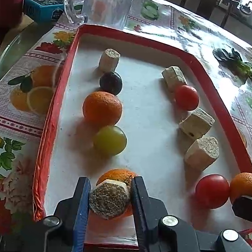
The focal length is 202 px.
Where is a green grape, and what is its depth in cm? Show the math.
Pixel: (109, 140)
Endpoints: (99, 152), (121, 129)
Size in the image = √((121 - 99)² + (152 - 129)²) = 32 px
Real size ≈ 2.6 cm
Depth = focal length · real size / size in the image = 202 · 2.6 / 32 = 16.4 cm
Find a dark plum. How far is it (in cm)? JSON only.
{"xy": [110, 83], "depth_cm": 21.8}
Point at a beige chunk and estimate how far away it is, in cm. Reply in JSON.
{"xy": [109, 199], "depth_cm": 11.2}
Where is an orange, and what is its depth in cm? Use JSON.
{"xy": [116, 174], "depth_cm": 13.5}
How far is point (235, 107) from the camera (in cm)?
30.8
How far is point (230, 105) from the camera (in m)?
0.306
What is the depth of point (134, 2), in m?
0.437
